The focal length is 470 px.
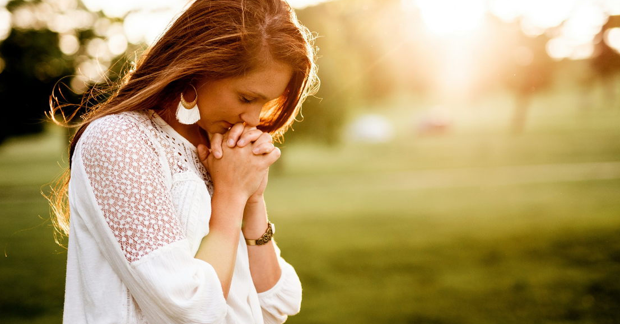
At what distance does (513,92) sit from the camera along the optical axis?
13.0 metres

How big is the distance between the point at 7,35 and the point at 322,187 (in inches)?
851

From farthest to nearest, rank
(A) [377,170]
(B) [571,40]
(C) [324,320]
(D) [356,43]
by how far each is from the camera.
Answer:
(A) [377,170] → (D) [356,43] → (B) [571,40] → (C) [324,320]

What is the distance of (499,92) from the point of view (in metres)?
53.8

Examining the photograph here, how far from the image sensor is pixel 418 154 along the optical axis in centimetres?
3392

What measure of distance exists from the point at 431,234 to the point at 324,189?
9.43 m

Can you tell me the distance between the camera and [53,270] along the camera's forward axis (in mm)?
8166

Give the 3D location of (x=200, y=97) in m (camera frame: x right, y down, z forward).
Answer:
(-0.41, -0.24, 1.78)

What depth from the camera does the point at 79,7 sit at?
28.6 m

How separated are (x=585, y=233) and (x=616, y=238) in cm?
68

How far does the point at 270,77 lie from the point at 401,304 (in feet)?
16.0

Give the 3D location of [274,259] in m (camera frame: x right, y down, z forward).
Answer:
(-0.15, 0.43, 2.07)

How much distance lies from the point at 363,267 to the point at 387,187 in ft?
38.7

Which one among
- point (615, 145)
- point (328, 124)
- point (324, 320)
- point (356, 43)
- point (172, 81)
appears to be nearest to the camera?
point (172, 81)

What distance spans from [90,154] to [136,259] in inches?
13.6

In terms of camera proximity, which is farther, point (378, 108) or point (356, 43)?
point (378, 108)

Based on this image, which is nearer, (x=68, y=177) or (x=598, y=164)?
(x=68, y=177)

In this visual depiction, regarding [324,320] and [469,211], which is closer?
[324,320]

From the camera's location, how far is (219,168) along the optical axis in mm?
1712

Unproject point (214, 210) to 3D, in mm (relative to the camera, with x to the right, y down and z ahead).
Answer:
(-324, 164, 1610)

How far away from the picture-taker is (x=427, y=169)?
26.6 metres

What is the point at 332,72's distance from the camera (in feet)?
57.2

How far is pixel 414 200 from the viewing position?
15620mm
